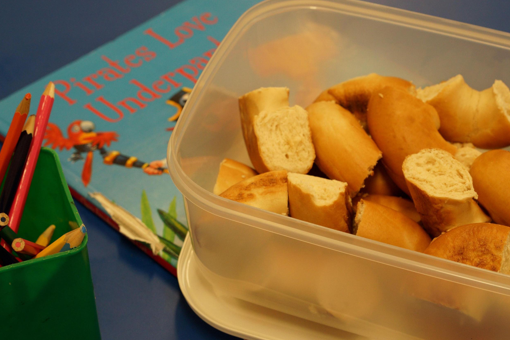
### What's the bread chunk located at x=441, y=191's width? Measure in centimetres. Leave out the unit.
3.2

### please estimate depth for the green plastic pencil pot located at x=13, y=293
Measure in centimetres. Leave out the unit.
36.8

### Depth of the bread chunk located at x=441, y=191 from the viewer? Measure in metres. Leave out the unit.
0.404

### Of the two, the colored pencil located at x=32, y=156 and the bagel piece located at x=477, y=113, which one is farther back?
bagel piece

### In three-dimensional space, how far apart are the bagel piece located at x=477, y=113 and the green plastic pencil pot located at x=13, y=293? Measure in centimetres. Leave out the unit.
26.8

